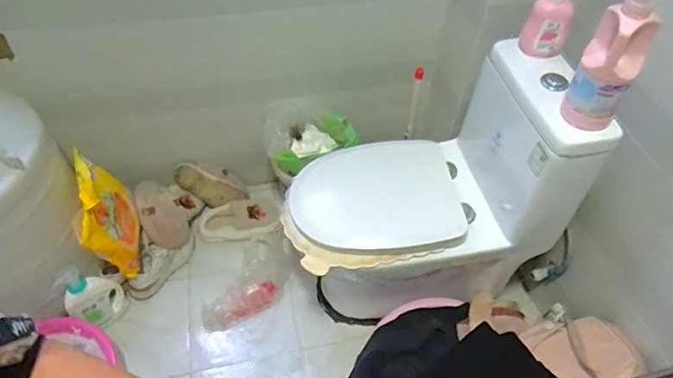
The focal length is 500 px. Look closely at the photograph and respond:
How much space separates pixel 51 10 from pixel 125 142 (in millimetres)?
474

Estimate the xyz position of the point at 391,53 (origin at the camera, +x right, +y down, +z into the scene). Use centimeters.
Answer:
(15.5, -38.2, 138.3)

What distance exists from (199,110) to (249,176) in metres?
0.343

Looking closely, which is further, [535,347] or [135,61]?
[135,61]

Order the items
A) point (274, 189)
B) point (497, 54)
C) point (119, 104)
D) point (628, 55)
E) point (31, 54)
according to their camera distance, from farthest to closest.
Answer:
point (274, 189)
point (119, 104)
point (31, 54)
point (497, 54)
point (628, 55)

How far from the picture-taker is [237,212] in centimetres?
163.2

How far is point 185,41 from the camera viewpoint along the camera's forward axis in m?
1.338

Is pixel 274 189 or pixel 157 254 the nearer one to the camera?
pixel 157 254

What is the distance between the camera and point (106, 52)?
1.316 metres

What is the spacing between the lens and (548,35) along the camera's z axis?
1.045 m

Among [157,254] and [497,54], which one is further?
[157,254]

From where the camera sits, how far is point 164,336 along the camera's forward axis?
1445 mm

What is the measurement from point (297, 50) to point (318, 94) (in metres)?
0.156

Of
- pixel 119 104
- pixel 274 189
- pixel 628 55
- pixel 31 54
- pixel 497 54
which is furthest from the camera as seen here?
pixel 274 189

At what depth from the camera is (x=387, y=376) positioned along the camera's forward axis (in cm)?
116.9

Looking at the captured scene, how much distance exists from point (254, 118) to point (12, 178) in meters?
0.664

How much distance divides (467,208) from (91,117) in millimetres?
1109

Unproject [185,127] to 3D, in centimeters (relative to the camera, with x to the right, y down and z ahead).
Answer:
(-46.1, -18.8, 153.0)

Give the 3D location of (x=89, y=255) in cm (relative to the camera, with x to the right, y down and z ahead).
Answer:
(-66.9, 18.0, 137.0)

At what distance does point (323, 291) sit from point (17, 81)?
39.06 inches

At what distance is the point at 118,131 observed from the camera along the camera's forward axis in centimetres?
152.3

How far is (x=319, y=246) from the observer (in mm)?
1141

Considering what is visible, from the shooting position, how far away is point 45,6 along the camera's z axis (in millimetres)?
1156
